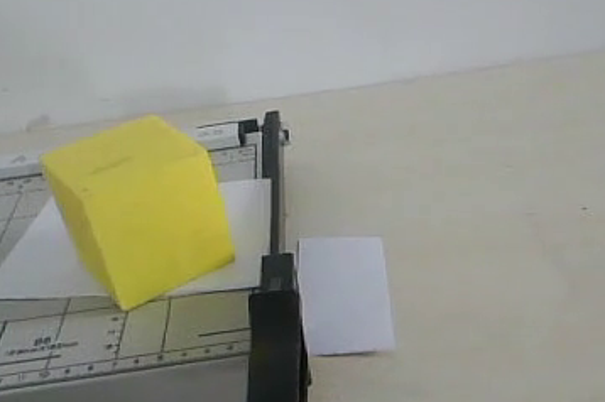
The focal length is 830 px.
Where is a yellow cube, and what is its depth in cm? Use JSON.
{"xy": [136, 193], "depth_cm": 36.4}
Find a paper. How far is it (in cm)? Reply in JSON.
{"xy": [342, 269], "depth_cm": 46.2}
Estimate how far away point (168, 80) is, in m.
0.644
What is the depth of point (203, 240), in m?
0.396
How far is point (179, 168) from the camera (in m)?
0.371
